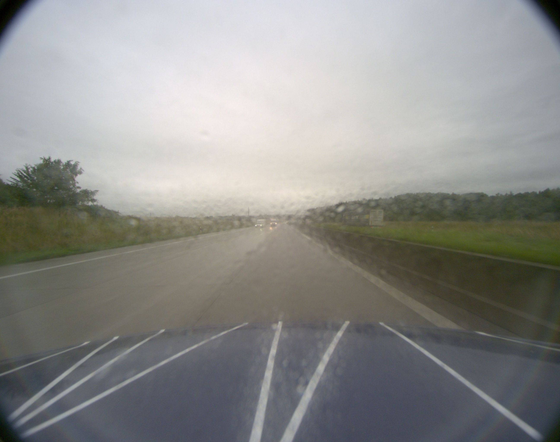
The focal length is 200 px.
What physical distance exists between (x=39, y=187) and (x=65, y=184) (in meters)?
3.09

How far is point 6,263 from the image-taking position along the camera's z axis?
864 cm

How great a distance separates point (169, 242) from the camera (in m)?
17.3

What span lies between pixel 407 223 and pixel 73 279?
50.9 metres

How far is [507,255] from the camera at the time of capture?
13.6 feet

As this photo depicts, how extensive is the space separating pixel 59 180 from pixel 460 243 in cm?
4502

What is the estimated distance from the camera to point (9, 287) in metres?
5.64

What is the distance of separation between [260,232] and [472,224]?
1269 inches

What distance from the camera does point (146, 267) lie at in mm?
7842

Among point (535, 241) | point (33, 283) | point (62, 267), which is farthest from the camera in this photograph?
point (535, 241)

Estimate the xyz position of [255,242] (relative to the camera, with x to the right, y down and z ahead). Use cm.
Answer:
(-203, 151, 1563)

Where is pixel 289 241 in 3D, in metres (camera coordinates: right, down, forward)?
(0.65, 1.44, 15.21)

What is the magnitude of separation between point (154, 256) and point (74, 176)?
3606 cm

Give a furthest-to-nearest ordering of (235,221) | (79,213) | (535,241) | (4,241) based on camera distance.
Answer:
(235,221), (79,213), (535,241), (4,241)

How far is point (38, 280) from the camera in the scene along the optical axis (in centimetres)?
636

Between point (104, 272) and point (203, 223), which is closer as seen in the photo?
point (104, 272)

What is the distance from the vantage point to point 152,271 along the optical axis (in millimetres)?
6949

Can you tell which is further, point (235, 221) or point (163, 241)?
point (235, 221)

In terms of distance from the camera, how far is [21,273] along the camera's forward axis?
7254mm

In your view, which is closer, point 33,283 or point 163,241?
point 33,283

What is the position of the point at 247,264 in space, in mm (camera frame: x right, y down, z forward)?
(-1295, 1617, 7671)

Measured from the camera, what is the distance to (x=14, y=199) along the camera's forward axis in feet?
82.1

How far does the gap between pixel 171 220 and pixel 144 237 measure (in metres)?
10.1
